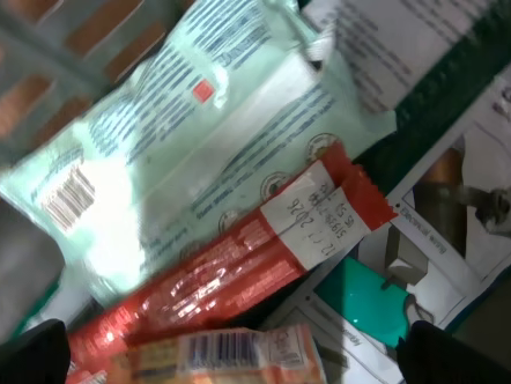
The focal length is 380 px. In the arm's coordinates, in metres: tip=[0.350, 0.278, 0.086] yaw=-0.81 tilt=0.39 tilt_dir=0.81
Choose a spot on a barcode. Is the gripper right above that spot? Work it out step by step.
Barcode: pixel (69, 200)
Spot straight below the gripper: (232, 299)
Offset right in the picture ≈ -0.057 m
Offset up in the picture ≈ 0.033 m
Picture right, in the arm's axes = (cos(yaw), sin(yaw)) = (cos(-0.81), sin(-0.81)) = (0.689, -0.724)
Picture up, in the arm's axes = (-sin(yaw), cos(yaw)) = (0.724, 0.689)
Move = offset right · picture right + offset up · picture up = -0.057 · (0.689, -0.724) + 0.033 · (0.724, 0.689) = (-0.015, 0.064) m
Goal = tip + move = (0.350, 0.278) + (-0.015, 0.064) = (0.335, 0.342) m
Length of the move = √((-0.015)² + 0.064²) = 0.066 m
Lined up (within 0.02 m)? 0.066 ≥ 0.02, so no
